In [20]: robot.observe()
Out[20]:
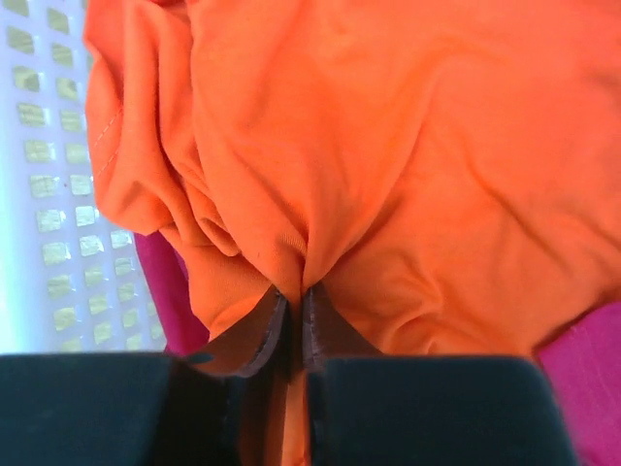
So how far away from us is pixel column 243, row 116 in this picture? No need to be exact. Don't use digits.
Fourteen centimetres
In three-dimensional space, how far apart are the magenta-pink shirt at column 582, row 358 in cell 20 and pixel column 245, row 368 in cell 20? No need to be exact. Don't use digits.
Fifteen centimetres
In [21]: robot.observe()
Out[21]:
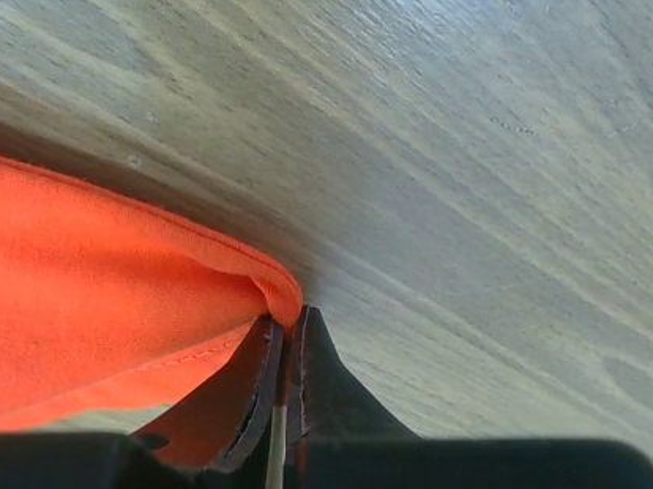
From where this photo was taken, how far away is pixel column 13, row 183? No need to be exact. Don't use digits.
Twelve centimetres
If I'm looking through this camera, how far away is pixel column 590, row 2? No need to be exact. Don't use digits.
Eleven centimetres
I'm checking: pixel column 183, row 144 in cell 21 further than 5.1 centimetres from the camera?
Yes
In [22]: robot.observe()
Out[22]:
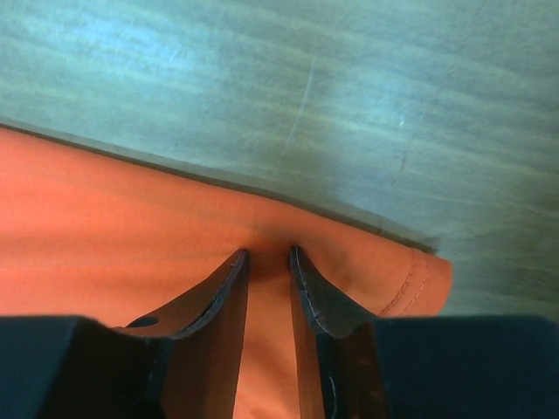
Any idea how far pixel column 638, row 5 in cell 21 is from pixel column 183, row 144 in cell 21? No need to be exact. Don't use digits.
Nine centimetres
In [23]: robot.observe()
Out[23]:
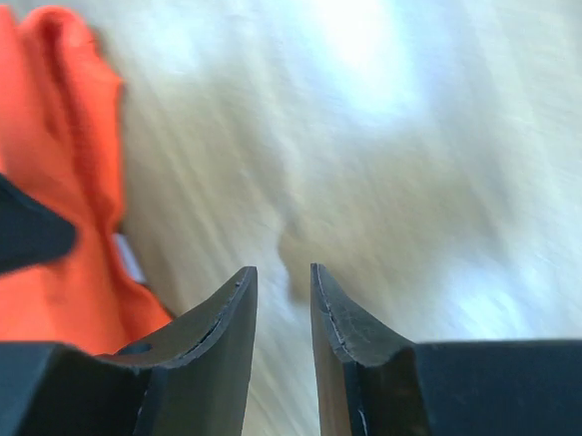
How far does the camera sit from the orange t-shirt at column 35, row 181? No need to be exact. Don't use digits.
Seventeen centimetres
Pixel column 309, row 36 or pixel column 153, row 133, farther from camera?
Pixel column 153, row 133
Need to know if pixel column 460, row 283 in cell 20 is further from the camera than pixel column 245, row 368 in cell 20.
Yes
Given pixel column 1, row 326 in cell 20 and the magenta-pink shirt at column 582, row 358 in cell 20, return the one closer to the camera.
The magenta-pink shirt at column 582, row 358 in cell 20
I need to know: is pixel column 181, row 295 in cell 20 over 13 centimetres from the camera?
Yes
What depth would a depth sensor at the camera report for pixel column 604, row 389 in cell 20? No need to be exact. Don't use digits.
Fifteen centimetres
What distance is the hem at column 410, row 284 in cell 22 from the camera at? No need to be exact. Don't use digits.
Fifteen centimetres
